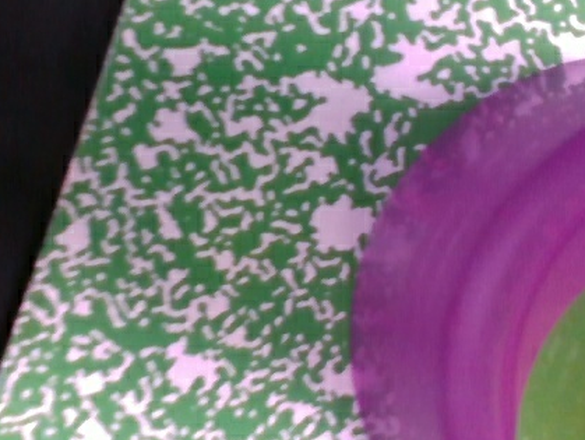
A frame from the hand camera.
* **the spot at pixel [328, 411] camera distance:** 0.183 metres
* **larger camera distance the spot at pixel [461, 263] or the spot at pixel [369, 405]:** the spot at pixel [369, 405]
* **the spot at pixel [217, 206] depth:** 0.180 metres
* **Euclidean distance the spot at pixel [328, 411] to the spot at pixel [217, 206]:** 0.050 metres
